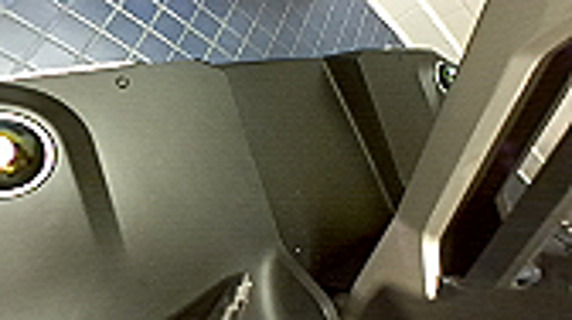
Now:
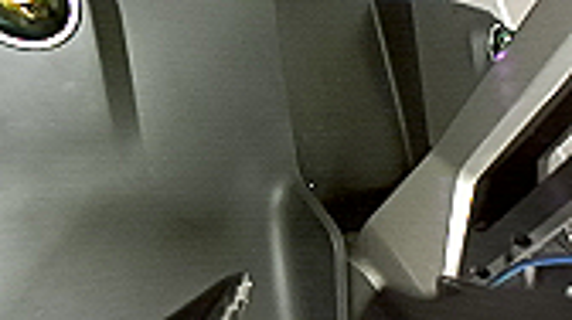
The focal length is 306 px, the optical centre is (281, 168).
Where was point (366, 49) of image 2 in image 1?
[326, 107]
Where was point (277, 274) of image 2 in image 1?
out of view
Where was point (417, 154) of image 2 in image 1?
[393, 195]
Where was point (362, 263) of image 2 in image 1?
out of view
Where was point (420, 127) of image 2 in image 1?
[390, 169]
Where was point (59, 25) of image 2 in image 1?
[35, 170]
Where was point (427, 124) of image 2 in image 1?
[396, 166]
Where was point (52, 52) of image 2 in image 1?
[31, 195]
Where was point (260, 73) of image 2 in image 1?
[230, 159]
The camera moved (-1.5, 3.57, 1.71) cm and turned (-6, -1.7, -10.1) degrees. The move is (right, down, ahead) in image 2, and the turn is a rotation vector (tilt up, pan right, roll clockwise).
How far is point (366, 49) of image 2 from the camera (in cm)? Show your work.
Same point in image 1: (326, 107)
Lens distortion: small
Corrected for the turn = (326, 107) rotated by (6, 1.7, 10.1) degrees = (350, 83)
Disparity in y = 83 - 49 = 34 px
Pixels from centre = 83 - 168 = -85 px
Depth = (focal length * move down - pixels from centre * move ahead) / disparity = (306 * 3.57 - (-85) * 1.71) / 34 = (1092.42 - (-145.35)) / 34 = 1237.77 / 34 = 36.4 cm
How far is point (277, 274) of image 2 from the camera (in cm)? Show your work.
Same point in image 1: out of view, so can't triangulate
Depth ≈ 24.6 cm
